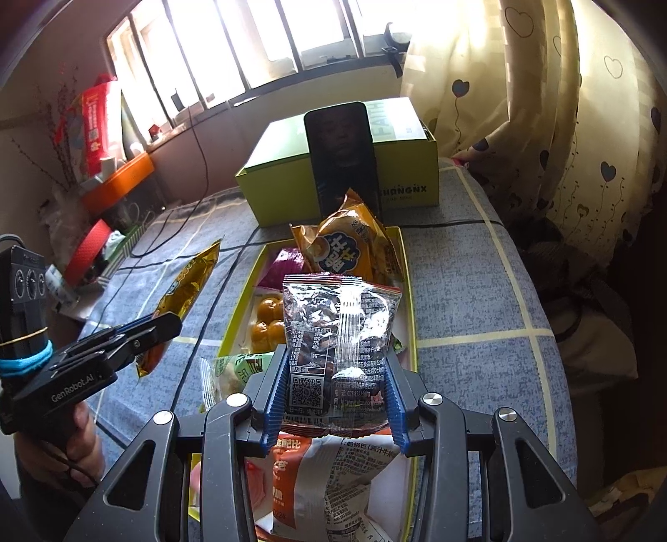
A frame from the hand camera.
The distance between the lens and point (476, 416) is 7.1 cm.
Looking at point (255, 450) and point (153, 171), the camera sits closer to point (255, 450).
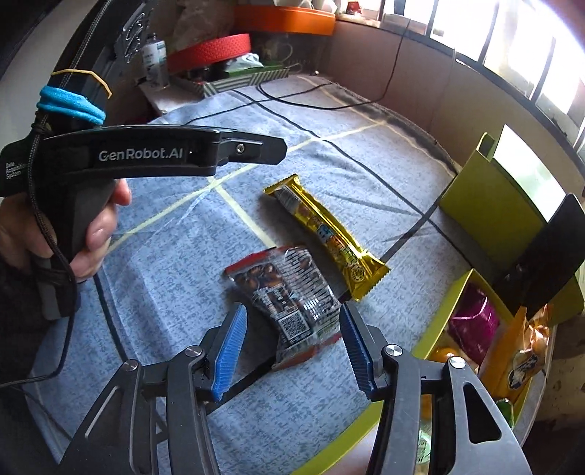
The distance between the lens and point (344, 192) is 22.7 cm.
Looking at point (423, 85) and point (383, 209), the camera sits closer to point (383, 209).
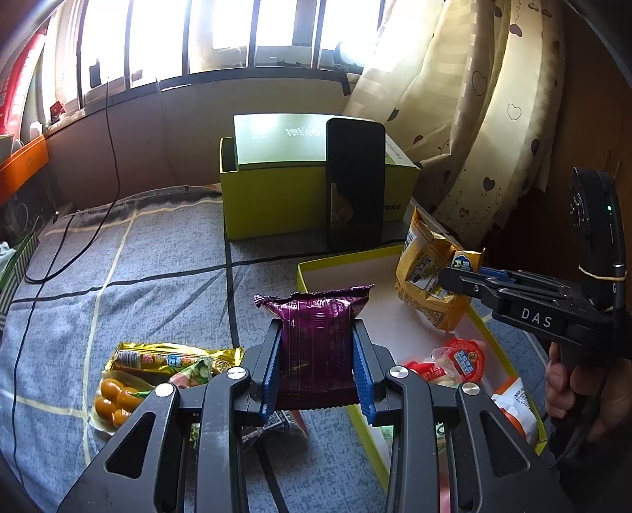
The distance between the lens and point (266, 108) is 43.1 cm.
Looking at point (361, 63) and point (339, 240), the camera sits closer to point (339, 240).
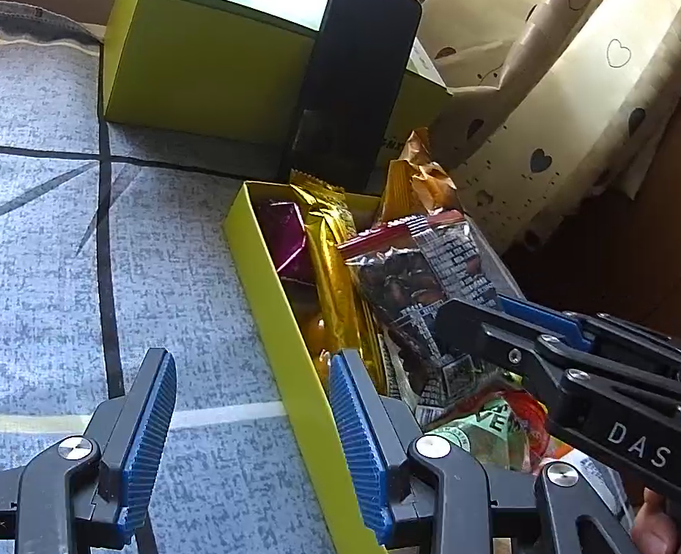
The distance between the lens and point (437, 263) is 19.4 cm.
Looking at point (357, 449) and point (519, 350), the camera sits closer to point (357, 449).
